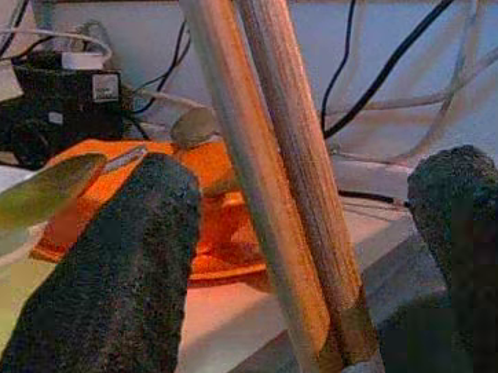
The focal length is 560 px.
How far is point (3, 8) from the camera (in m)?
0.758
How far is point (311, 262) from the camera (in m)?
0.093
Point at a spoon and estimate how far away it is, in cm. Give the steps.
Pixel: (25, 204)
Edges: (32, 174), (54, 212)
Size in the image = √((54 − 32)² + (212 − 174)²) = 44 px
Physical size ≈ 1.9 cm
Distance = focal length × physical size ÷ size in the image = 560 × 1.9 ÷ 44 = 24.2 cm
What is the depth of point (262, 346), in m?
0.278
